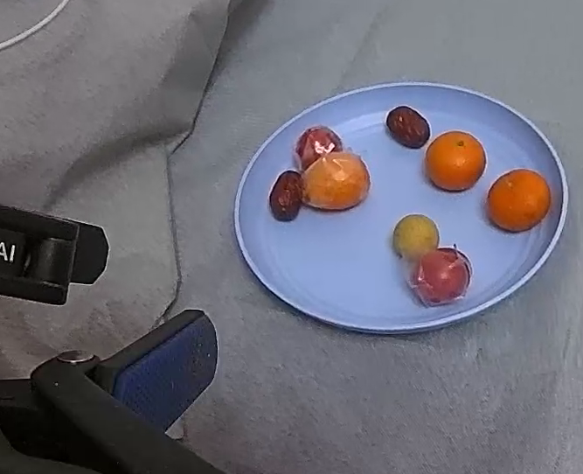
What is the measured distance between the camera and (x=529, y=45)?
48.0 cm

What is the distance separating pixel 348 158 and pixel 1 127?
0.689 feet

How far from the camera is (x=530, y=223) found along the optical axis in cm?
35.6

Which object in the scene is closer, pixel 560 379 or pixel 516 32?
pixel 560 379

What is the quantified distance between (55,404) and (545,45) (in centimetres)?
48.6

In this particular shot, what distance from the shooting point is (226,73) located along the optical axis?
53.6 centimetres

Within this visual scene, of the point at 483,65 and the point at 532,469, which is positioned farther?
the point at 483,65

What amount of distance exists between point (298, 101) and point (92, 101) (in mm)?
168

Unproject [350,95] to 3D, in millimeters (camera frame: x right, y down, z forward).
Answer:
(39, -97, 443)

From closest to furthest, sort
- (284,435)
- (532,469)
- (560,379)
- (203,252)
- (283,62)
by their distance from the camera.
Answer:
(532,469) < (560,379) < (284,435) < (203,252) < (283,62)

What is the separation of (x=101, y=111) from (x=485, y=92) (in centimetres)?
27.1

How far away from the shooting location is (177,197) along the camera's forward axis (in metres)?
0.45

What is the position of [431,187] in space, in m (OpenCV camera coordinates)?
(0.087, -0.031, 0.401)

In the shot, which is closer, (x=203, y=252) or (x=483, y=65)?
(x=203, y=252)

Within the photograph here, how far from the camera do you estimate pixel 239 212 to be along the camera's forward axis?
394 mm

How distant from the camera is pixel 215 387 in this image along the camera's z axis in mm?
354

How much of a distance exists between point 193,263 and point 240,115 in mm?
143

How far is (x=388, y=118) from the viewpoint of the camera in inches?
17.12

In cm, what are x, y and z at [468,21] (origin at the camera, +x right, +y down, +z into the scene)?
(14.7, -18.2, 51.7)

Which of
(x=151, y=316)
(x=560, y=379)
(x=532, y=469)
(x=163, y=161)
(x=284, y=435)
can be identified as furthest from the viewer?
(x=163, y=161)

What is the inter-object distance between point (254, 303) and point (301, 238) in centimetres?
5.1

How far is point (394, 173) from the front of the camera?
41.5 centimetres

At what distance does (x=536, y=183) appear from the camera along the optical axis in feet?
1.16
